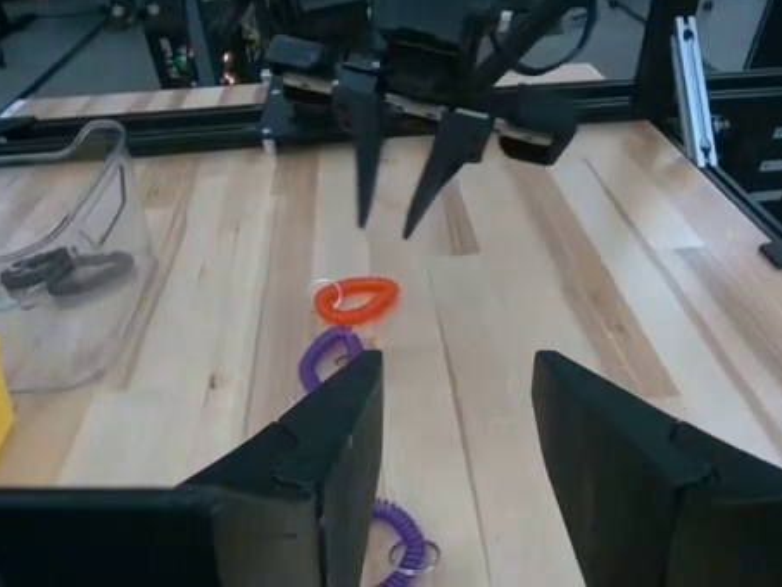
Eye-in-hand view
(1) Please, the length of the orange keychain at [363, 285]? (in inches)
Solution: 2.3 in
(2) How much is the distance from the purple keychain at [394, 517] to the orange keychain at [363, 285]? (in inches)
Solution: 7.0 in
